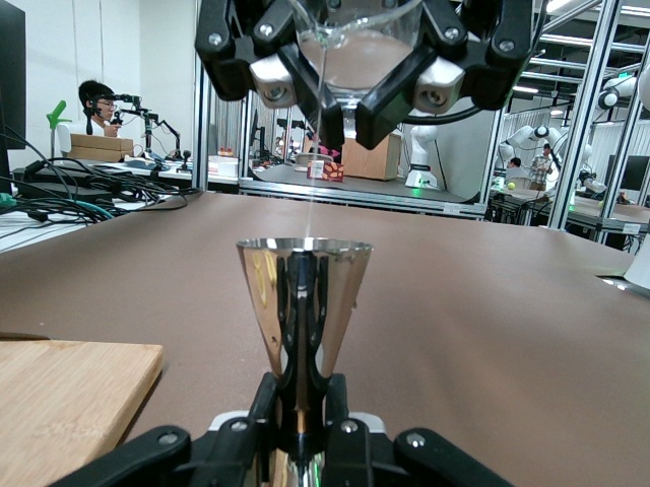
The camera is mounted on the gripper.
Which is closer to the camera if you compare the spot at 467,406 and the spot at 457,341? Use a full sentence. Out of the spot at 467,406 and the spot at 457,341, closest to the camera is the spot at 467,406.
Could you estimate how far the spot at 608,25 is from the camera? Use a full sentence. In camera coordinates, the spot at 608,25 has a depth of 116.1 centimetres.
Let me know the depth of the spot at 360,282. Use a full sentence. Seen from the camera, the spot at 360,282 lies at a depth of 12.0 centimetres.
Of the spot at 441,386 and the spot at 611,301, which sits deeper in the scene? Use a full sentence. Depth comparison of the spot at 441,386 and the spot at 611,301: the farther is the spot at 611,301.
